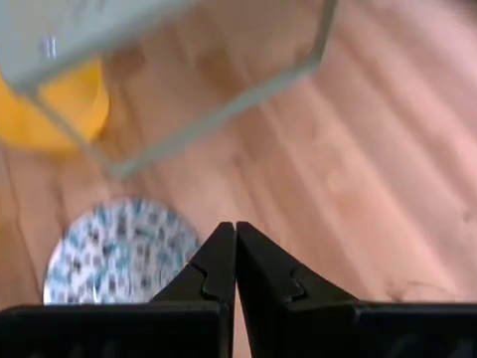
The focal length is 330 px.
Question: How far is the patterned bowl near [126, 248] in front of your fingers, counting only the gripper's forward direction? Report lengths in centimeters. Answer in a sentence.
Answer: The approach depth from the fingertips to the patterned bowl near [126, 248] is about 15.1 centimeters.

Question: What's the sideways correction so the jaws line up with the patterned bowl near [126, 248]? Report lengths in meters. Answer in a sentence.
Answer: Lining my fingers up with the patterned bowl near [126, 248] takes a sideways move of 0.083 meters left.

